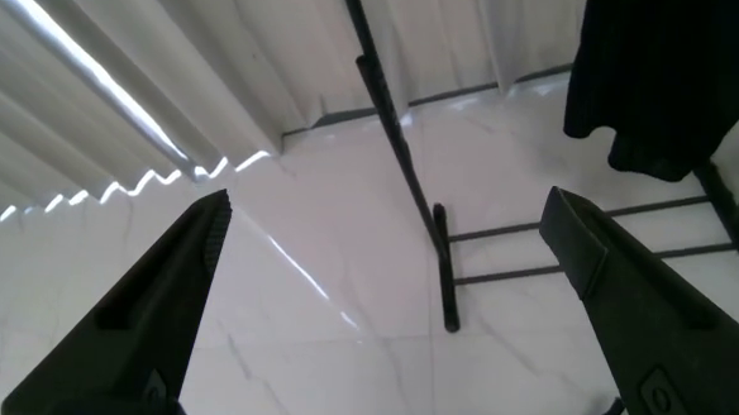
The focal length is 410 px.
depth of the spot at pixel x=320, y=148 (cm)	166.7
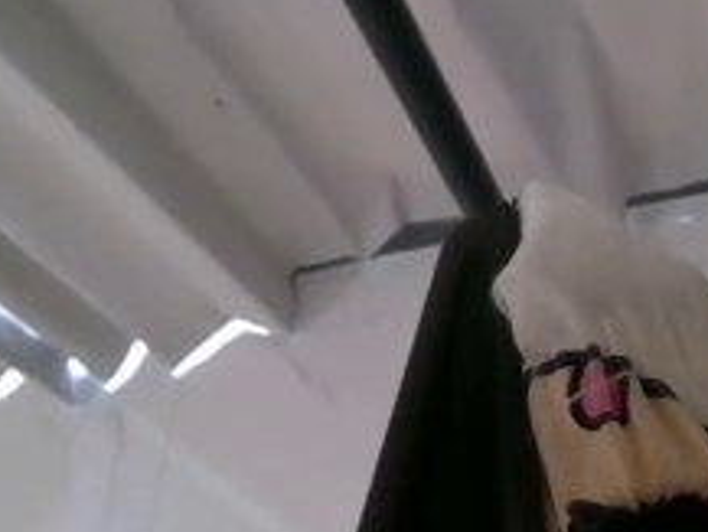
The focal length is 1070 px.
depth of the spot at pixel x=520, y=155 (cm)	143.9
